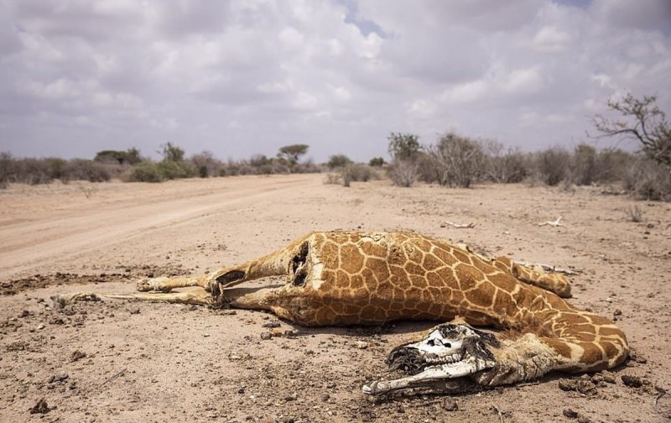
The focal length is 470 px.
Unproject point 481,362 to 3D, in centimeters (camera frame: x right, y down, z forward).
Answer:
(102, 105, 327)

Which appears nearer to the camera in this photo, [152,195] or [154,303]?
[154,303]

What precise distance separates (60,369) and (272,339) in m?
1.70

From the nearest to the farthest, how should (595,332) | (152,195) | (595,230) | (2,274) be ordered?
1. (595,332)
2. (2,274)
3. (595,230)
4. (152,195)

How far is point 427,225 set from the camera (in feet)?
32.6

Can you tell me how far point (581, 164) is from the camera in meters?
23.4

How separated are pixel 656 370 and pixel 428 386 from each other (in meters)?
1.95

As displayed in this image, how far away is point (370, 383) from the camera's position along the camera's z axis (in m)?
3.45

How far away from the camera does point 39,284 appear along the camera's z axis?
239 inches

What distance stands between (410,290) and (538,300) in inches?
46.5

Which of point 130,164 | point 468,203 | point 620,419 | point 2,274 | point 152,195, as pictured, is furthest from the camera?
point 130,164

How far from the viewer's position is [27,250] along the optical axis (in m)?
8.43

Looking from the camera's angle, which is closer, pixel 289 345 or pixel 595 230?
pixel 289 345

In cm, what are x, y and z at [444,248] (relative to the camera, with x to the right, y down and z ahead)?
(105, 36, 451)

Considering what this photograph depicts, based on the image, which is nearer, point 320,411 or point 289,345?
point 320,411

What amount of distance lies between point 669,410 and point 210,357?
11.1 feet

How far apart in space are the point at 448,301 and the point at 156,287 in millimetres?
3404

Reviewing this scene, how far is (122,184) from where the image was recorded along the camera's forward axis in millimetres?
24562

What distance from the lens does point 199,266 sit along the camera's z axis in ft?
22.8

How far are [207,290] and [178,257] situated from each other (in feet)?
8.53

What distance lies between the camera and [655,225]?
10.3 meters

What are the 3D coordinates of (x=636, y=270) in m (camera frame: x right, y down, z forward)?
(4.31, 0.85, 6.73)

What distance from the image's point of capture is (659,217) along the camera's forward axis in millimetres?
11453
